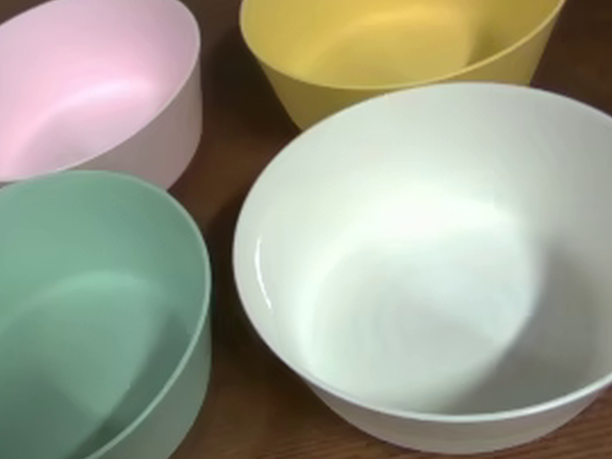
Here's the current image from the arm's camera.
<question>Quick one: point [594, 187] nearer the lens than point [78, 76]?</question>
<answer>Yes</answer>
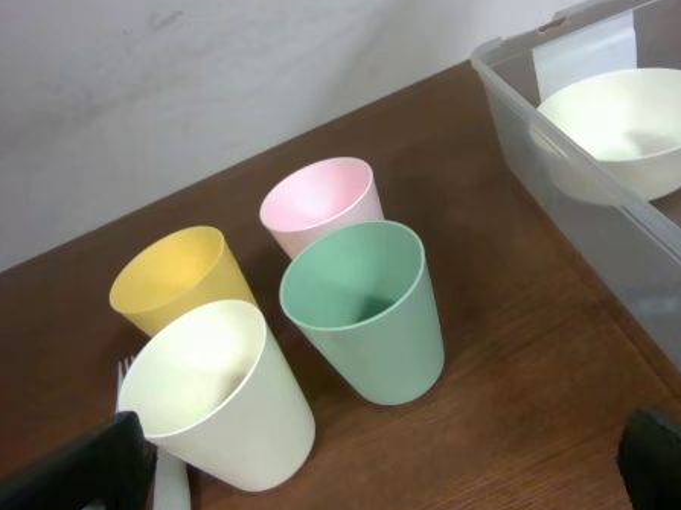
<question>Quick one: point [285, 338] nearer the lens than point [471, 104]?</question>
<answer>Yes</answer>
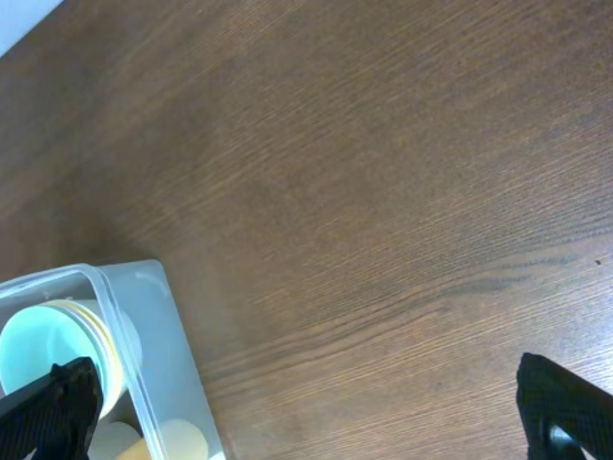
<question>Quick one: point [73, 369] nearer the lens than point [436, 70]?</question>
<answer>Yes</answer>
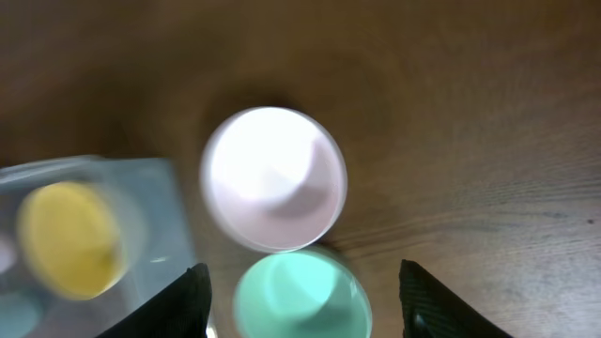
<question>Quick one: point [70, 133] nearer the lens than point [227, 15]?</question>
<answer>No</answer>
